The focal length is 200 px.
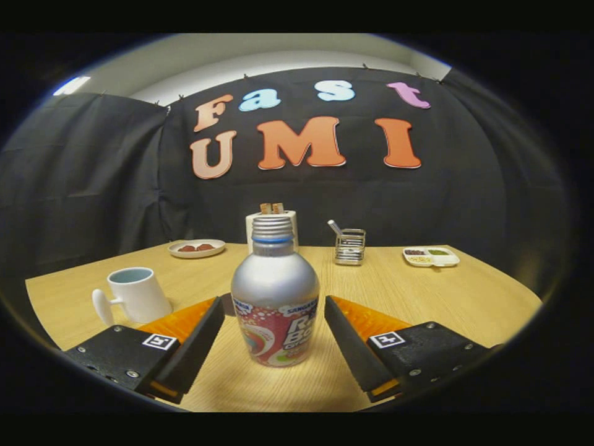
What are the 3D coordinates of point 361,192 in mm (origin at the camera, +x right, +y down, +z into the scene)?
(264, -143, 793)

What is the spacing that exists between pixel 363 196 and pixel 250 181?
0.493m

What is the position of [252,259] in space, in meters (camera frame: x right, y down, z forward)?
(-0.033, 0.031, 0.148)

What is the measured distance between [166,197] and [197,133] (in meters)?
0.441

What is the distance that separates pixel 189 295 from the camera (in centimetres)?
34.0

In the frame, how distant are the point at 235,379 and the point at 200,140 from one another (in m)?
1.116

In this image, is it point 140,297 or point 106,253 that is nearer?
point 140,297

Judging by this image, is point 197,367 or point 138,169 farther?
point 138,169

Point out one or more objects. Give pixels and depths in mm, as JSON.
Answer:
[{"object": "upright silver aluminium bottle", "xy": [275, 297], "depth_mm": 131}, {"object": "wooden bench", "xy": [424, 297], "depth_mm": 313}]

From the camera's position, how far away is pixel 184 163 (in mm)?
925

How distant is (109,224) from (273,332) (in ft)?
3.245

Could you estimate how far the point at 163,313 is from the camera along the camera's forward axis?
0.240 metres

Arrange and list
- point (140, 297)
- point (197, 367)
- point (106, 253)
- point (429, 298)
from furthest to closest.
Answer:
1. point (106, 253)
2. point (429, 298)
3. point (140, 297)
4. point (197, 367)

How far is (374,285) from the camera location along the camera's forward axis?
0.403 metres

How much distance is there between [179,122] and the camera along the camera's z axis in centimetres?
88.3

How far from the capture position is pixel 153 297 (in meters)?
0.228

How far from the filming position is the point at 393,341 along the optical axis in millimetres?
73

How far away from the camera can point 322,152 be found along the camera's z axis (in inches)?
31.44
